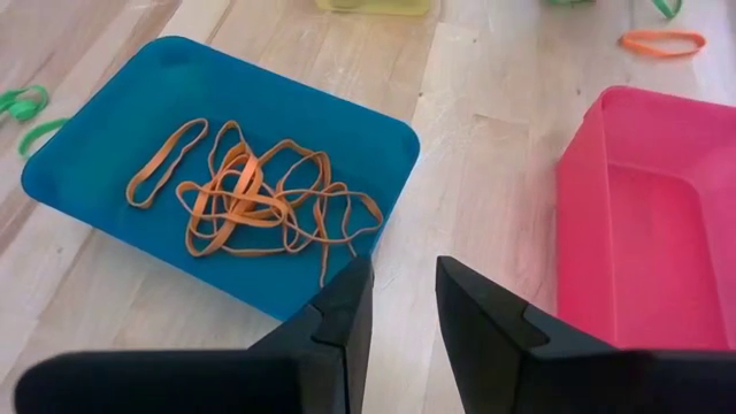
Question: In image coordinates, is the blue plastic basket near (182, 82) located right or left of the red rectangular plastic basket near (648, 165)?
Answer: Left.

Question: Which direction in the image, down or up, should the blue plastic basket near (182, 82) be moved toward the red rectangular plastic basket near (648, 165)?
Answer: Down.

